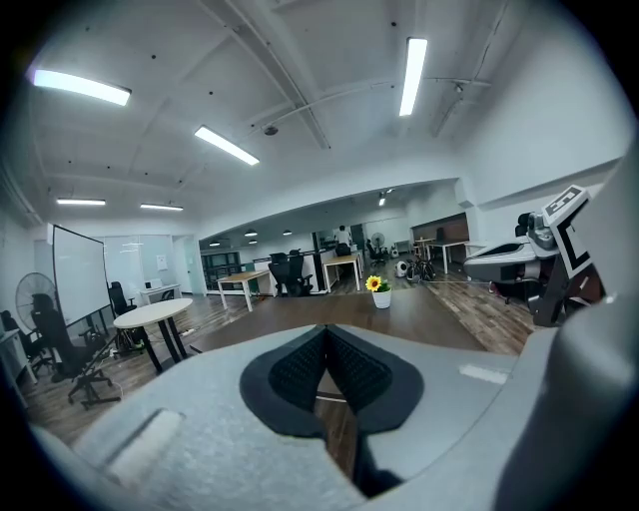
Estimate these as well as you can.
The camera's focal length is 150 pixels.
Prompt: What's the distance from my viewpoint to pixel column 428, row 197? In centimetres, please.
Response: 425.1 cm or so.

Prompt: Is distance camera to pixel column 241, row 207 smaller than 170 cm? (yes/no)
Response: No

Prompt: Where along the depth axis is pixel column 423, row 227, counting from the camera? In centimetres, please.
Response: That's 504.5 cm.

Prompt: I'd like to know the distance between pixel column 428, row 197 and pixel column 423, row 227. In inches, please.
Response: About 48.4 in.

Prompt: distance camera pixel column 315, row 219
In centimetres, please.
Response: It's about 537.0 cm away.

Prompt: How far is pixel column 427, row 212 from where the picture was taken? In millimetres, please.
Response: Maybe 4557 mm.

